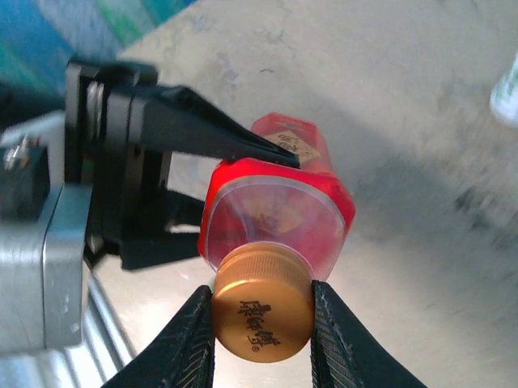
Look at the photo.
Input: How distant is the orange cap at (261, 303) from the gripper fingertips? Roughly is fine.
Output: Roughly 2 cm.
